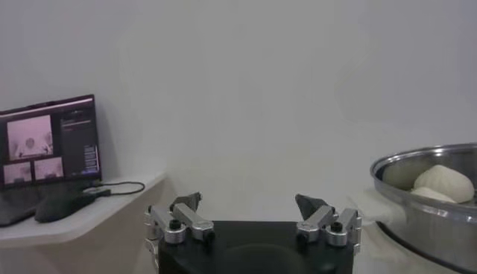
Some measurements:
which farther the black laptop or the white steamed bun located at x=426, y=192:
The black laptop
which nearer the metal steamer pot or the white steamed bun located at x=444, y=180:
The metal steamer pot
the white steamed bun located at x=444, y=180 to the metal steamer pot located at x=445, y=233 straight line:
17.9 centimetres
